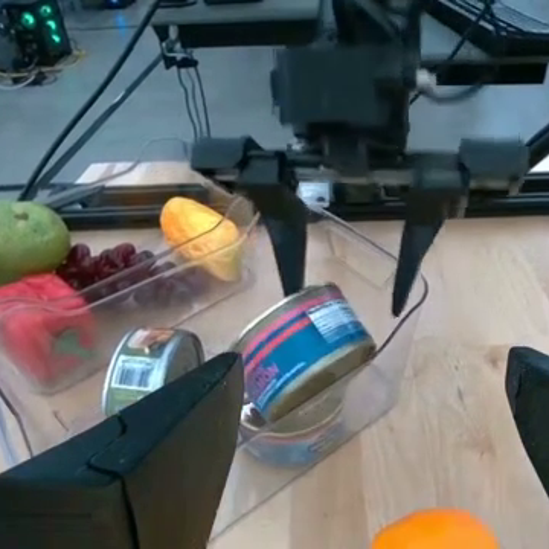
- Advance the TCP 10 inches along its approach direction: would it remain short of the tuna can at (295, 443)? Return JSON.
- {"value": false}
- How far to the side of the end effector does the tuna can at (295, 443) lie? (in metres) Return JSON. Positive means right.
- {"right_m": -0.032}
